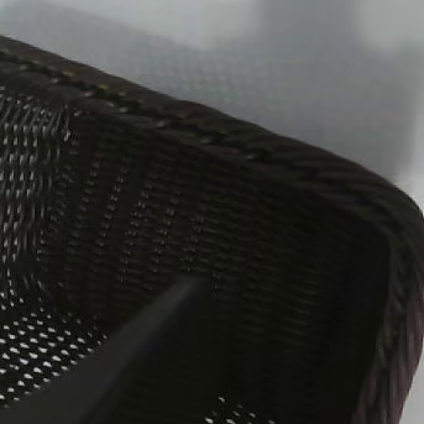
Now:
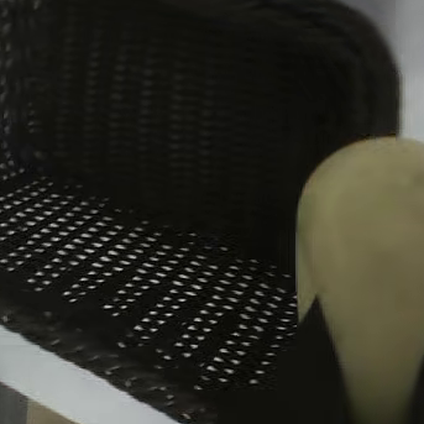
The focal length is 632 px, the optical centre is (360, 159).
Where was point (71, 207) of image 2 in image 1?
[66, 344]
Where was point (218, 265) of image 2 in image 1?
[215, 419]
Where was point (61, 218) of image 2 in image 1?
[55, 356]
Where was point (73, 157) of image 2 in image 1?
[77, 290]
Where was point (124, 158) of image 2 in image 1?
[130, 296]
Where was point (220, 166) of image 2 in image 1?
[229, 312]
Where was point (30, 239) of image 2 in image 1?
[21, 379]
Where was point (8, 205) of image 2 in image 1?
[2, 339]
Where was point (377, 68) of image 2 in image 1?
[417, 248]
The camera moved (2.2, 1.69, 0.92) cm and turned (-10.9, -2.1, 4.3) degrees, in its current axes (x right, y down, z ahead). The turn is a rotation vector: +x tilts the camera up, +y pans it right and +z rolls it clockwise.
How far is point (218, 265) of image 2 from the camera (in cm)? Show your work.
Match in image 1: (215, 419)
Lens distortion: small
Corrected for the turn = (215, 419) rotated by (10.9, 2.1, -4.3) degrees = (261, 294)
Disparity in x = 261 - 218 = 43 px
Pixels from centre = 261 - 360 = -99 px
Depth = (focal length * move right - pixels from centre * move ahead) / disparity = (632 * 2.2 - (-99) * 0.92) / 43 = (1390.4 - (-91.08)) / 43 = 1481.48 / 43 = 34.5 cm
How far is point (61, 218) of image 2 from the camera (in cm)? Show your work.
Match in image 1: (55, 356)
Lens distortion: small
Corrected for the turn = (55, 356) rotated by (10.9, 2.1, -4.3) degrees = (105, 248)
Disparity in x = 105 - 61 = 44 px
Pixels from centre = 105 - 360 = -255 px
Depth = (focal length * move right - pixels from centre * move ahead) / disparity = (632 * 2.2 - (-255) * 0.92) / 44 = (1390.4 - (-234.6)) / 44 = 1625 / 44 = 36.9 cm
